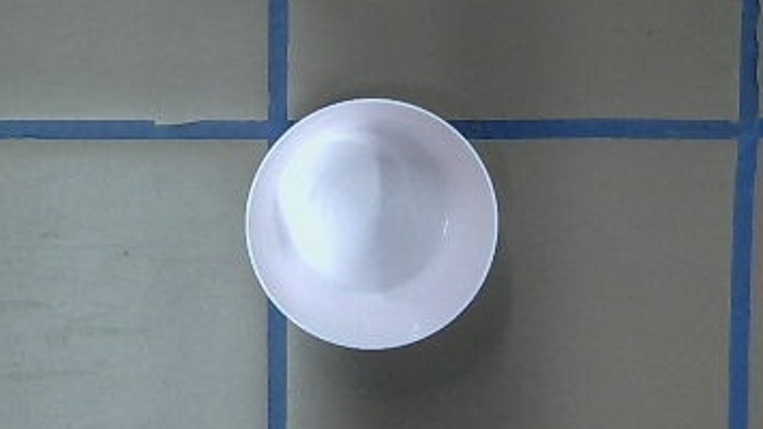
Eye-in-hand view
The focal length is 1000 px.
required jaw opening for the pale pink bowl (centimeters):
12
